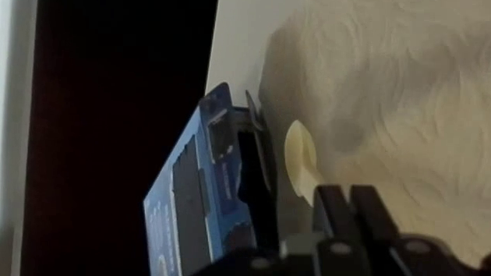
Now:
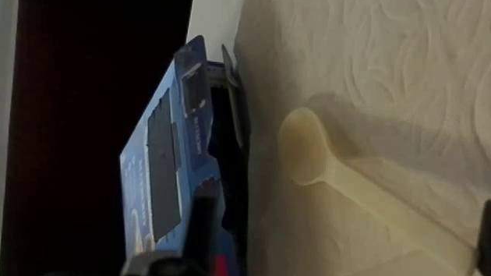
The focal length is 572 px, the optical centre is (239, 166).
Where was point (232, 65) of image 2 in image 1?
[256, 109]
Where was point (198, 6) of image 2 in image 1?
[217, 53]
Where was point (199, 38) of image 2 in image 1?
[224, 85]
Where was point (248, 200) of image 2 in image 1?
[279, 243]
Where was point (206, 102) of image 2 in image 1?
[233, 148]
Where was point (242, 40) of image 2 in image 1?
[267, 84]
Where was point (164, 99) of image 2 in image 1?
[189, 145]
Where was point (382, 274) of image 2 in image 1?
out of view
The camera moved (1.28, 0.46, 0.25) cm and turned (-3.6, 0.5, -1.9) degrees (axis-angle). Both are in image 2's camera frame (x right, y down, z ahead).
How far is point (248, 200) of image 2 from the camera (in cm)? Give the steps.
Same point in image 1: (279, 243)
Lens distortion: small
With the camera's turn undone = (279, 243) rotated by (3.6, -0.5, 1.9) degrees = (272, 208)
Parallax in x = 272 − 248 = 24 px
Pixels from centre = 272 − 239 = 33 px
Depth = (focal length × move right − pixels from centre × move ahead) / parallax = (572 × 1.28 − 33 × 0.25) / 24 = (732.16 − 8.25) / 24 = 723.91 / 24 = 30.2 cm
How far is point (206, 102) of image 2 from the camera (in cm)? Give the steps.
Same point in image 1: (233, 148)
Lens distortion: small
With the camera's turn undone = (233, 148) rotated by (3.6, -0.5, 1.9) degrees = (229, 112)
Parallax in x = 229 − 206 = 23 px
Pixels from centre = 229 − 239 = -10 px
Depth = (focal length × move right − pixels from centre × move ahead) / parallax = (572 × 1.28 − (-10) × 0.25) / 23 = (732.16 − (-2.5)) / 23 = 734.66 / 23 = 31.9 cm
